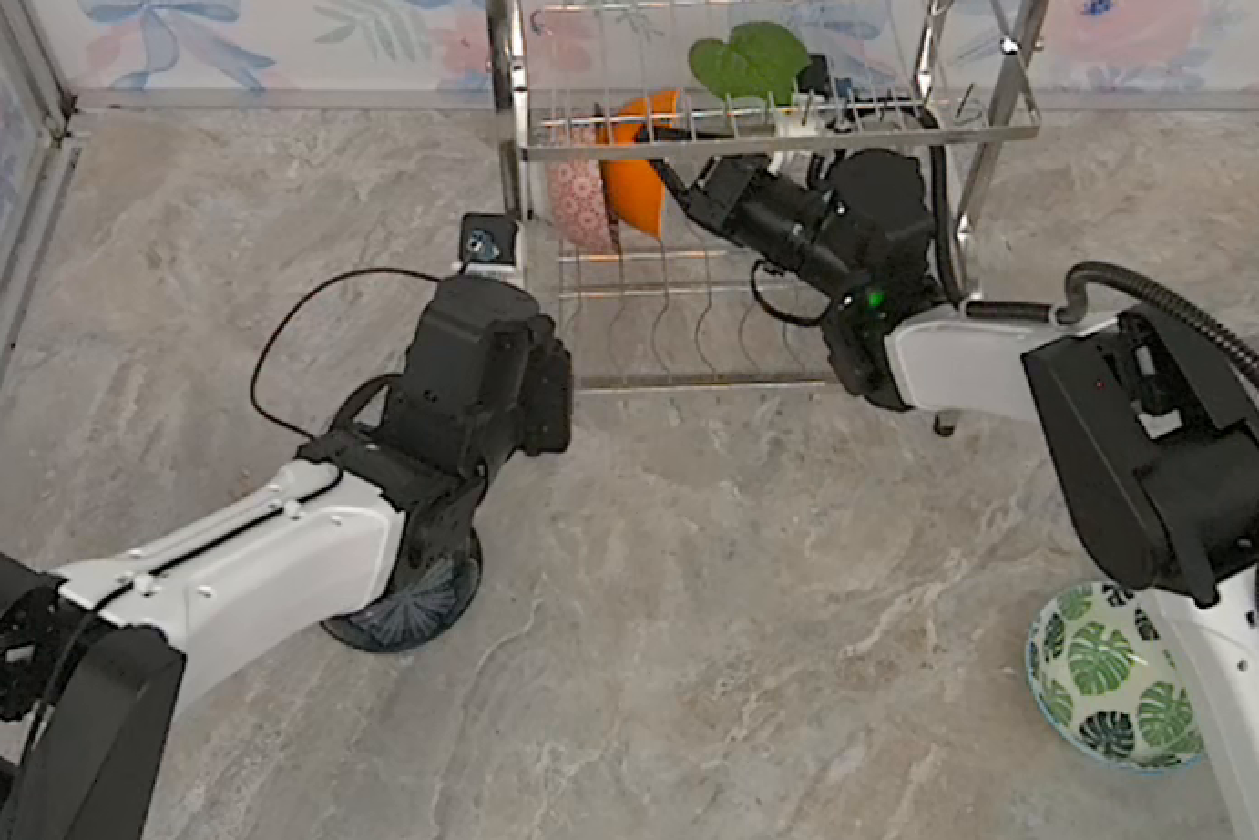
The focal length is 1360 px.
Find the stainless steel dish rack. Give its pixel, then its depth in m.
(647, 24), 1.208 m
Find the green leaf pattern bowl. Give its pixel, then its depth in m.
(1097, 665), 0.896 m
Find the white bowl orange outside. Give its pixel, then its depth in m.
(634, 188), 0.996 m
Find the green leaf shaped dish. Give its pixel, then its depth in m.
(762, 57), 0.875 m
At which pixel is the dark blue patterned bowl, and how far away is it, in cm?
(427, 596), 91.1 cm
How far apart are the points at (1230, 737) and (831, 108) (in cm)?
47.2
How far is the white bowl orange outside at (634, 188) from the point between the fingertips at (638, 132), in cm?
4.1
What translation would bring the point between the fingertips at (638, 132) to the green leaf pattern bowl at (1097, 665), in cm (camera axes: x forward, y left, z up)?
-10.0, -30.1, -36.0
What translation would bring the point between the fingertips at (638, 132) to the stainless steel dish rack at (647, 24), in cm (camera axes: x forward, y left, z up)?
21.1, -1.0, 11.2
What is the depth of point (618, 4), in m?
1.197
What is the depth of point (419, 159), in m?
1.194
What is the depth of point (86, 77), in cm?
125.3
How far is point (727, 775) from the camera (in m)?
0.860
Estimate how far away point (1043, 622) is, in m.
0.874
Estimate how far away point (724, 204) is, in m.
0.922
